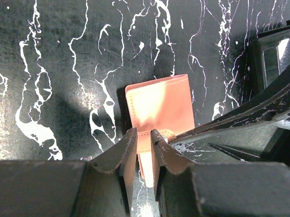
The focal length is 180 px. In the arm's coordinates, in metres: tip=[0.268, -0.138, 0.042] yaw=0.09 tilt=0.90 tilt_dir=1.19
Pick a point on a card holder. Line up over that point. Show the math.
Card holder: at (158, 106)
Going straight down, the gripper lands at: (126, 126)
Offset right in the image ≈ 0.026 m
Offset up in the image ≈ 0.021 m
Image right, in the arm's axes = (cos(yaw), sin(yaw)) = (cos(0.09), sin(0.09)) = (0.996, 0.090)
Image up, in the arm's axes = (-sin(yaw), cos(yaw)) = (-0.090, 0.996)
Move = offset right * image right + offset up * image up = 0.026 * (0.996, 0.090) + 0.021 * (-0.090, 0.996) = (0.024, 0.023) m
New position = tip + move = (0.268, -0.138) + (0.024, 0.023) = (0.292, -0.115) m
Length of the move = sqrt(0.024^2 + 0.023^2) = 0.033 m
Already lined up (within 0.02 m)? 0.033 >= 0.02, so no
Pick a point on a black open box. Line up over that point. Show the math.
Black open box: at (272, 56)
Going straight down, the gripper lands at: (126, 126)
Offset right in the image ≈ 0.184 m
Offset up in the image ≈ 0.084 m
Image right, in the arm's axes = (cos(yaw), sin(yaw)) = (cos(0.09), sin(0.09)) = (0.996, 0.090)
Image up, in the arm's axes = (-sin(yaw), cos(yaw)) = (-0.090, 0.996)
Move = offset right * image right + offset up * image up = 0.184 * (0.996, 0.090) + 0.084 * (-0.090, 0.996) = (0.176, 0.100) m
New position = tip + move = (0.268, -0.138) + (0.176, 0.100) = (0.444, -0.038) m
Length of the move = sqrt(0.176^2 + 0.100^2) = 0.202 m
Already lined up (within 0.02 m)? 0.202 >= 0.02, so no
